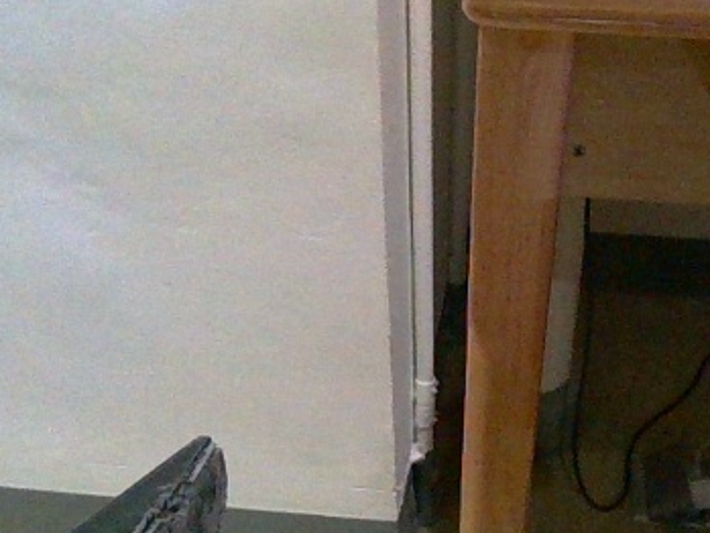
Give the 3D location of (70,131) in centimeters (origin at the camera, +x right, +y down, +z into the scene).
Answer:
(-23.6, -11.3, 72.6)

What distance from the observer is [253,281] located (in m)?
0.77

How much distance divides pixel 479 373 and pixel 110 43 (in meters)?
0.44

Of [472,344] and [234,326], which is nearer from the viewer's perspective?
[472,344]

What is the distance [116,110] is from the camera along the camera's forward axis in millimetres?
709

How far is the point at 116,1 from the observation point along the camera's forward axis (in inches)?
26.07

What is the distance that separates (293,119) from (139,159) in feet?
0.47

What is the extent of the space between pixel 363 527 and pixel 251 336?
0.27 meters

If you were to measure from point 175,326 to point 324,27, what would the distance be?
13.05 inches

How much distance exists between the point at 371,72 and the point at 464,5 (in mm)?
346

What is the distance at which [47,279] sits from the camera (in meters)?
0.81

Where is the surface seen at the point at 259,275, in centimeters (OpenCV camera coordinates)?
(-8.5, 0.9, 76.6)

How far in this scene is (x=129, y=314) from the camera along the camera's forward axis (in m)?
0.82

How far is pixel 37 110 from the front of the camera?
0.72 m

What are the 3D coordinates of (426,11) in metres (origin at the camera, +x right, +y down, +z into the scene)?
(0.063, -0.222, 0.714)

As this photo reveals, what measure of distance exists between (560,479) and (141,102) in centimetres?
74.1

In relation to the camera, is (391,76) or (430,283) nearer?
(391,76)

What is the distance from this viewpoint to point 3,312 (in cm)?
84.4

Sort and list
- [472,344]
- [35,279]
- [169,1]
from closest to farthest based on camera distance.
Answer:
[472,344] < [169,1] < [35,279]

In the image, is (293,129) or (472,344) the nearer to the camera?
(472,344)

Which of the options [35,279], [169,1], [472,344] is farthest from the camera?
[35,279]

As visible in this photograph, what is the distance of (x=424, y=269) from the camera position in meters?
0.85

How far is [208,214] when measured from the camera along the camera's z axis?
74.3 cm
